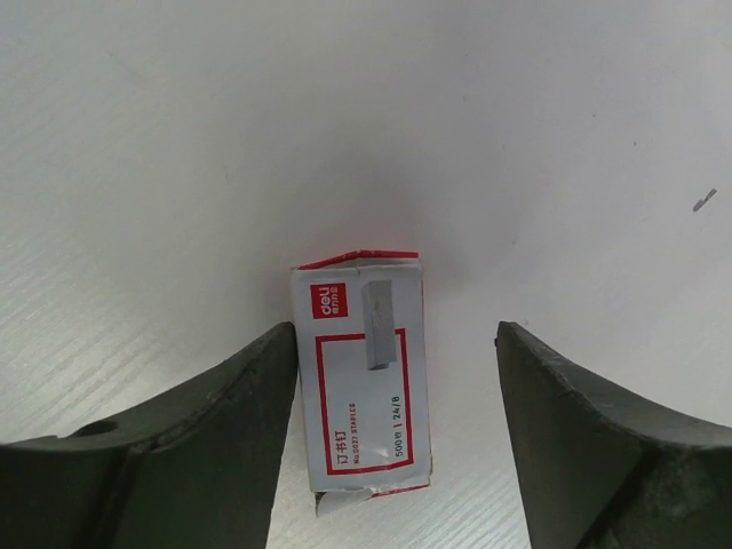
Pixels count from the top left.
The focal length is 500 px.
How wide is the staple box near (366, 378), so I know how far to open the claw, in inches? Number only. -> 1.4
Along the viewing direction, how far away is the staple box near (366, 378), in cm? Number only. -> 14.2
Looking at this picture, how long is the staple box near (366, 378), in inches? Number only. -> 2.9
